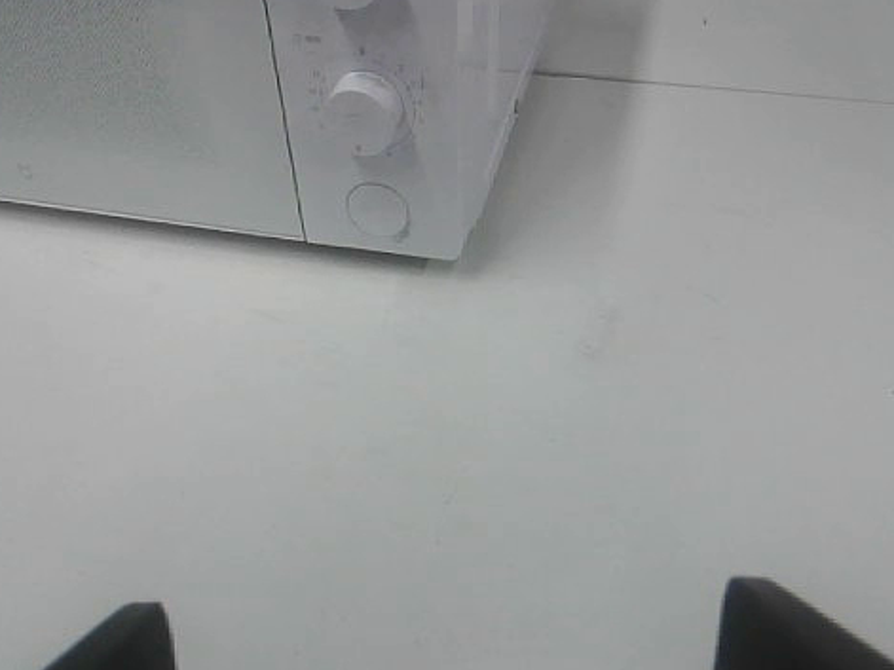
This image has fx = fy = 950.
Relative to the camera, the round button sits at a depth of 520 mm.
The round button has a width of 34 mm.
